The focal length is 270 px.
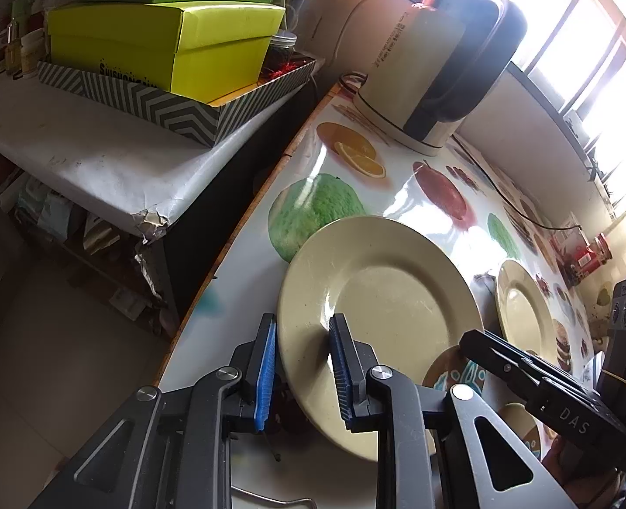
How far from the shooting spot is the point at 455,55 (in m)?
0.191

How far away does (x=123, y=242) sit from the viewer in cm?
34.1

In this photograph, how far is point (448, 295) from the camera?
166 mm

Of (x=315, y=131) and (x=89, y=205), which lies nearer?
(x=89, y=205)

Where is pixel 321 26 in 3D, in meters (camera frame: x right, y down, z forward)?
(0.024, -0.443, 0.383)

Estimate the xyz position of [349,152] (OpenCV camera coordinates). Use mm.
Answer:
(35, -96, 238)

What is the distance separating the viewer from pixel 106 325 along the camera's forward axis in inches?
20.99

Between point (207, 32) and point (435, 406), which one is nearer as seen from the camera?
point (435, 406)

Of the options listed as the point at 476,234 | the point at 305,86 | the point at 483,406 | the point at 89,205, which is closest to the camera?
the point at 483,406

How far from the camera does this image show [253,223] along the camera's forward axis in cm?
15.8

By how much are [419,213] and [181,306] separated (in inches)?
11.87

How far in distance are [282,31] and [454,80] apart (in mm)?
221

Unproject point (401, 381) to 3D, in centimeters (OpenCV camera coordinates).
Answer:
(2.7, 3.8, 7.2)

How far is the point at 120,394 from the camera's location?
46.8 cm

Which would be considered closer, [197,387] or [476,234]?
[197,387]

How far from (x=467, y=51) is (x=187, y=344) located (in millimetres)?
325

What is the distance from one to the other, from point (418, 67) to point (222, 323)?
12.28 inches

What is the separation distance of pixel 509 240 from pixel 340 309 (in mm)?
315

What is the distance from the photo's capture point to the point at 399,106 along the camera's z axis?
0.271m

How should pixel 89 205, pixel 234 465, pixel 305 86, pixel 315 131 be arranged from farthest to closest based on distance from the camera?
pixel 305 86
pixel 315 131
pixel 89 205
pixel 234 465

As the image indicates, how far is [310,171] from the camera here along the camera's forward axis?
0.200 metres

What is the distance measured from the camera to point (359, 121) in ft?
0.950

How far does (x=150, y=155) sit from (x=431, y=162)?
31.4cm
